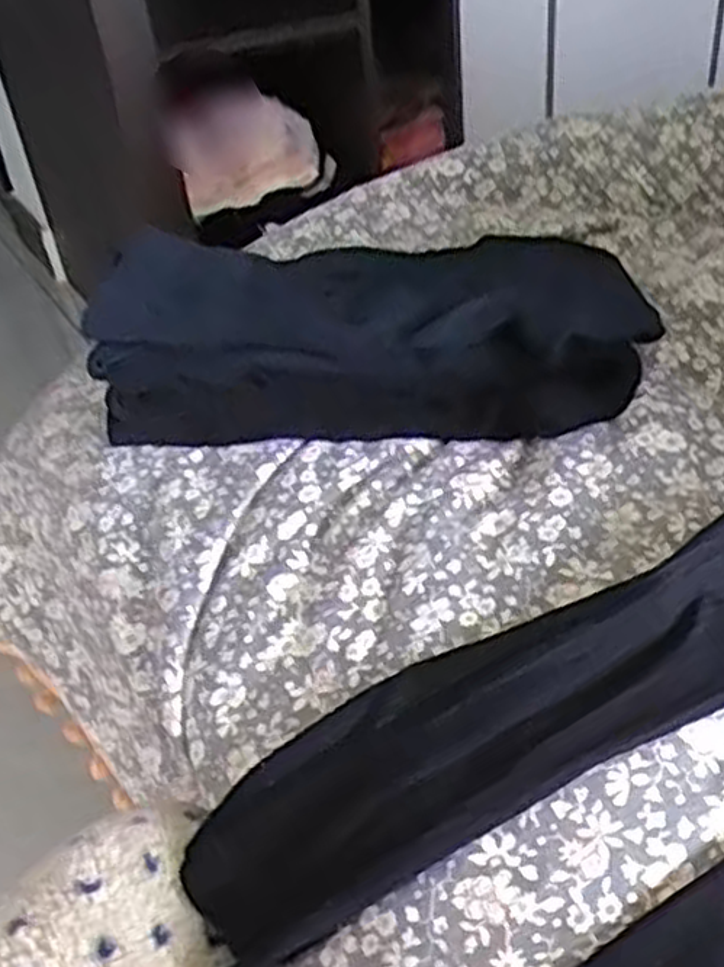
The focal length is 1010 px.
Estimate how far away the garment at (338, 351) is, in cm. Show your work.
Endpoints: (83, 337), (661, 337)
Physical span ≈ 32.3 cm
Span in pixels = 661 − 83 = 578 px
Depth = focal length × physical span / span in pixels = 1010 × 32.3 / 578 = 56.4 cm
